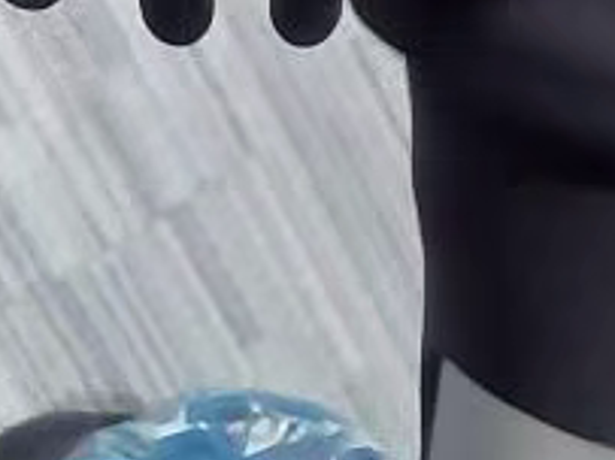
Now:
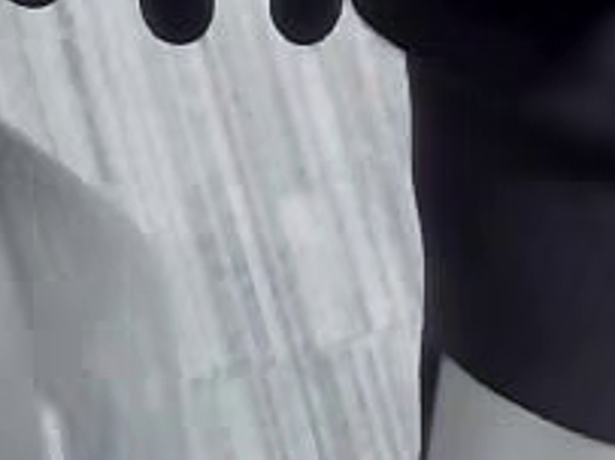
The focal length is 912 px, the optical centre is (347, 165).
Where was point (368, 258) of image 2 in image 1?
[80, 179]
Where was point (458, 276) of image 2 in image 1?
on the gripper
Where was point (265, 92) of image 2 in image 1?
out of view
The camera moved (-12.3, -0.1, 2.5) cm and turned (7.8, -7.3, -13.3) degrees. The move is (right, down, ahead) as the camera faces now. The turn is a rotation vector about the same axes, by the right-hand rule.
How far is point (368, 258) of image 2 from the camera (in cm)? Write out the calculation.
Match in image 1: (80, 179)
Lens distortion: small
Corrected for the turn = (80, 179) rotated by (-7.8, 7.3, 13.3) degrees = (190, 253)
Shift in x = 190 - 368 = -178 px
Pixels from centre = 190 - 347 = -157 px
Depth = (focal length * move right - pixels from centre * move ahead) / shift = (912 * (-12.3) - (-157) * 2.5) / (-178) = (-11217.6 - (-392.5)) / (-178) = -10825.1 / (-178) = 60.8 cm
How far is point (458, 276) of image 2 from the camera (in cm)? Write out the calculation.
Match in image 1: it moves with the camera, so can't triangulate
Estimated depth ≈ 7.6 cm
